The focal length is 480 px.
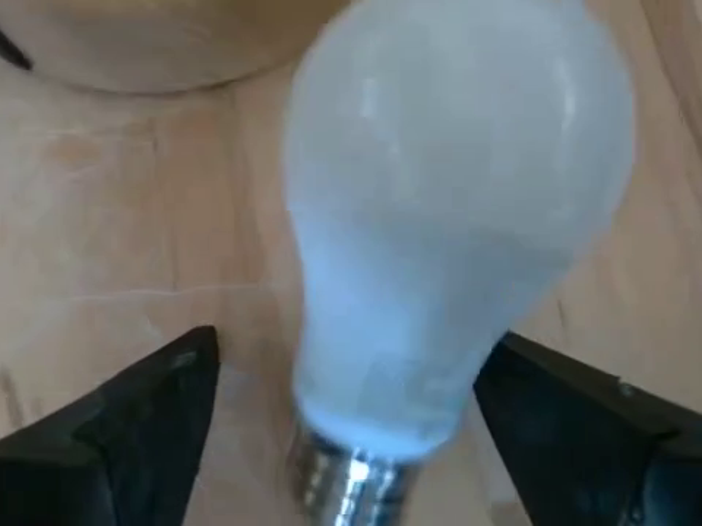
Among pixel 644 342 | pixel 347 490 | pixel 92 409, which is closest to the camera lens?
pixel 92 409

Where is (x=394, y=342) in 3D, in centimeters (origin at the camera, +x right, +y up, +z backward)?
(0.8, -1.5, -8.9)

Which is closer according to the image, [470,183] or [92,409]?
[92,409]

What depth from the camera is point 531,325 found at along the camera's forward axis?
113mm

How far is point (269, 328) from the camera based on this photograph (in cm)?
10.4

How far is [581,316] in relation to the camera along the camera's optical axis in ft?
0.38

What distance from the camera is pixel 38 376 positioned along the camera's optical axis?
3.77 inches

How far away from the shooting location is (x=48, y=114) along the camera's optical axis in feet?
0.34

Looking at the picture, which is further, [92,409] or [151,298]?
[151,298]

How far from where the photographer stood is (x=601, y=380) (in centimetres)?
7.8

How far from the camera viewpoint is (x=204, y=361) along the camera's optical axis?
0.288 feet

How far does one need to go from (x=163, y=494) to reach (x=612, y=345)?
0.10m

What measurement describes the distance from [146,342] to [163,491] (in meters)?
0.04

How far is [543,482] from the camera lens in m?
0.08

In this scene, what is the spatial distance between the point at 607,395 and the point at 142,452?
68 mm

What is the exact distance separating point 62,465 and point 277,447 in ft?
0.20

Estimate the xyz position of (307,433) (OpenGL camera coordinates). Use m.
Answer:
(-0.009, -0.034, -0.095)
